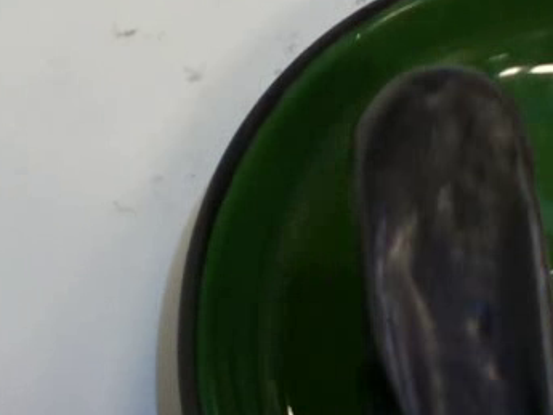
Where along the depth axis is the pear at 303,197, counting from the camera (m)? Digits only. Not in the image.
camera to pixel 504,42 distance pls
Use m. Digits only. 0.286
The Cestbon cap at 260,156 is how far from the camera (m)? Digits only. Not in this picture.
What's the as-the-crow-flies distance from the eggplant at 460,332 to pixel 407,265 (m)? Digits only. 0.014
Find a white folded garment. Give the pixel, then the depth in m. No white folded garment in this image.
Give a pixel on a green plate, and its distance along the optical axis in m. 268,284, 0.255 m
